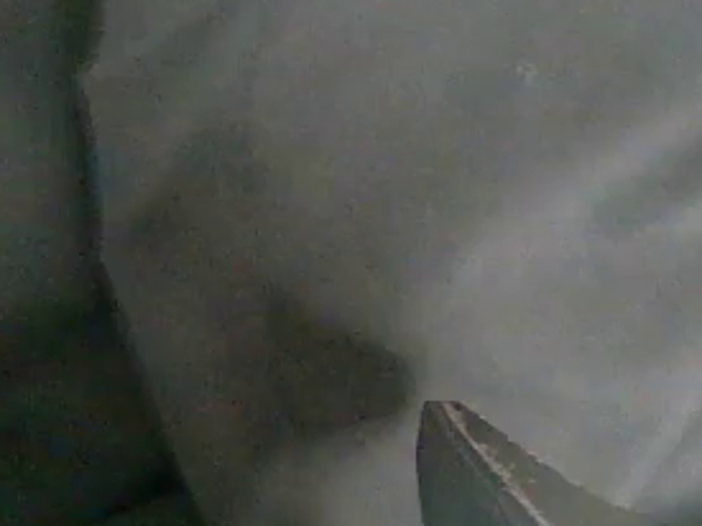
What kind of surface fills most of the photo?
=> Most of the photo is filled by a pale grey, softly creased surface that resembles fabric.
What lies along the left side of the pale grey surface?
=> A dark, greenish area lies next to the pale surface on its left side.
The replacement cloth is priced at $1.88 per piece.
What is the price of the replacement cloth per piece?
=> $1.88 per piece
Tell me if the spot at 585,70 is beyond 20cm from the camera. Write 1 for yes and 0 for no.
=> 0
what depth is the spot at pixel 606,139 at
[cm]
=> 16.3
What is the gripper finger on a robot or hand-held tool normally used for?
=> It is normally used for grasping and holding objects.
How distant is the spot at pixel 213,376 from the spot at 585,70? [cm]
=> 7.2
